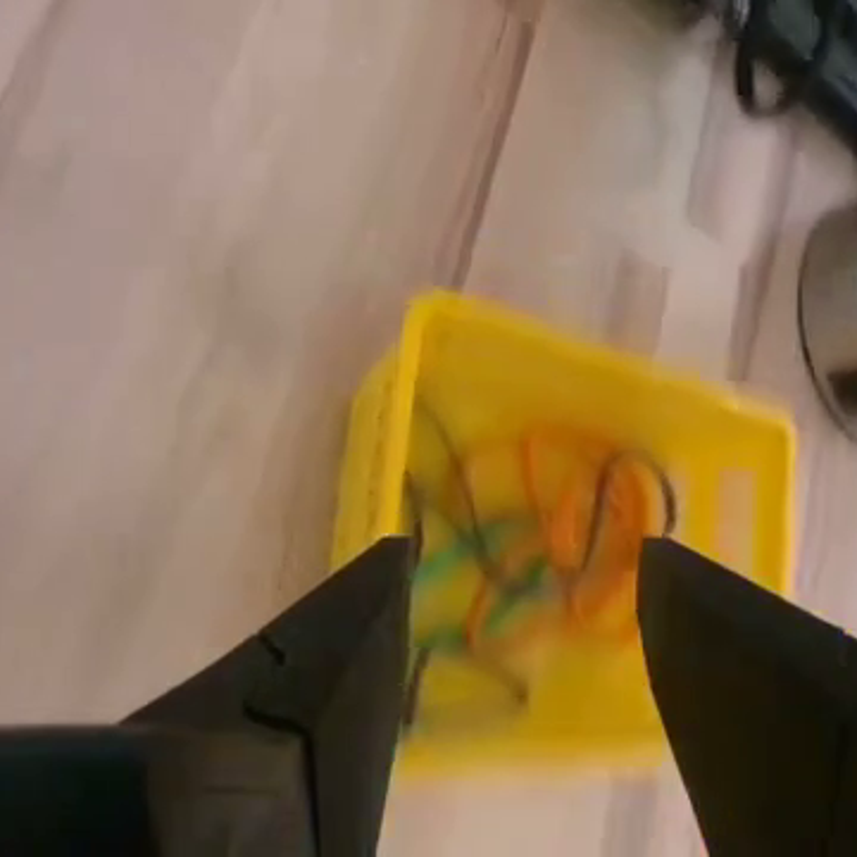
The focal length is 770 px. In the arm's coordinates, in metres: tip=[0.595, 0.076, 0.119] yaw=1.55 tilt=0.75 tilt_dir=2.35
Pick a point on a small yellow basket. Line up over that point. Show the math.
Small yellow basket: pixel (479, 360)
Spot straight below the gripper: (258, 557)
Offset right in the picture ≈ 0.057 m
Offset up in the picture ≈ 0.058 m
Picture right, in the arm's axes = (cos(yaw), sin(yaw)) = (cos(1.55), sin(1.55)) = (0.021, 1.000)
Picture up, in the arm's axes = (-sin(yaw), cos(yaw)) = (-1.000, 0.021)
Move = offset right × picture right + offset up × picture up = 0.057 × (0.021, 1.000) + 0.058 × (-1.000, 0.021) = (-0.057, 0.058) m
New position = tip + move = (0.595, 0.076) + (-0.057, 0.058) = (0.538, 0.134) m
Distance to move = √((-0.057)² + 0.058²) = 0.081 m
Lined up already (within 0.02 m)? 0.081 ≥ 0.02, so no
